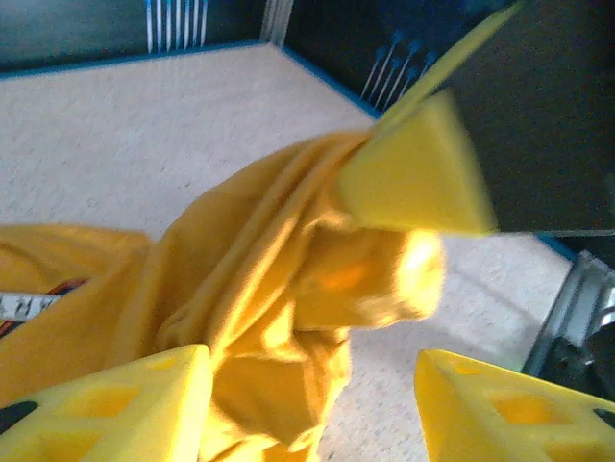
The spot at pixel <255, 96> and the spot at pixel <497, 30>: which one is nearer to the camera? spot at pixel <497, 30>
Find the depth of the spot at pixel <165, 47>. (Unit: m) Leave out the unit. 0.669
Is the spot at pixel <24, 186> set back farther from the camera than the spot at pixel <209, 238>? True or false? true
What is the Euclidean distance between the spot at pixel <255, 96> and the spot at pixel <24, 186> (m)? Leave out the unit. 0.370
